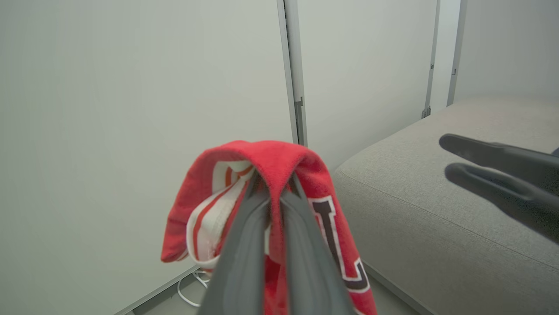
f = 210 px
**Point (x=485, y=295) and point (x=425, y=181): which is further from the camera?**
Point (x=425, y=181)

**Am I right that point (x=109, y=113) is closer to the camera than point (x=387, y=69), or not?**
Yes

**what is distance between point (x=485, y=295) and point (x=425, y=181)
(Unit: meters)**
0.218 m

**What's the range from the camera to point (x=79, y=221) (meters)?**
0.478 m

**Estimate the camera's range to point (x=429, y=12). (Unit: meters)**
1.137 m

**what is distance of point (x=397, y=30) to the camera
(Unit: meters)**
1.011 m

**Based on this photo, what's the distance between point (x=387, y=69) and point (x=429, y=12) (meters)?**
0.472 m

